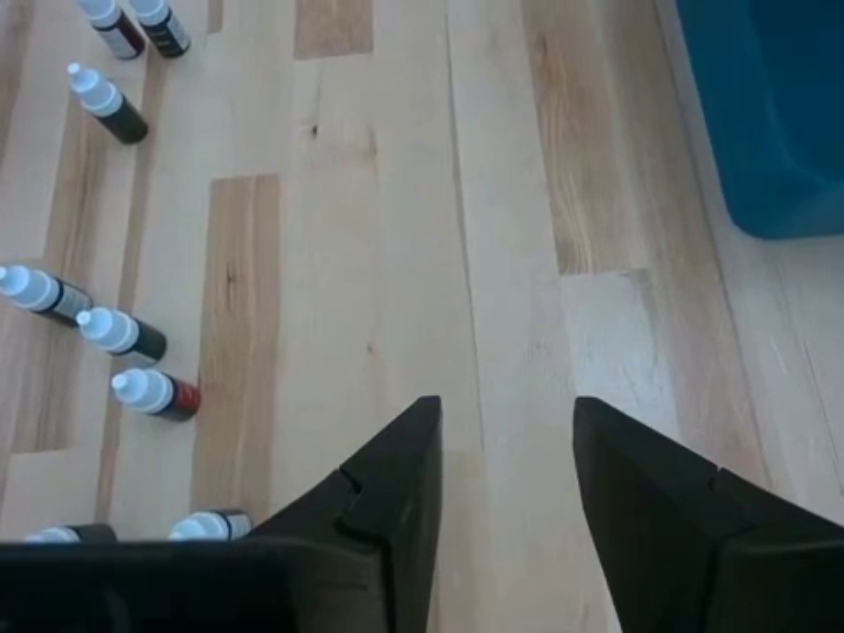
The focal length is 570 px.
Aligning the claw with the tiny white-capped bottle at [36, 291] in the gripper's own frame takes 19.7 cm left and 2.1 cm down.
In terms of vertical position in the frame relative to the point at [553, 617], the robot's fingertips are further up.
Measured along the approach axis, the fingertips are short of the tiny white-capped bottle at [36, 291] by 14.4 cm.
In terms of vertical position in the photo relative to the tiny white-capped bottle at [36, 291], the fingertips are further down.
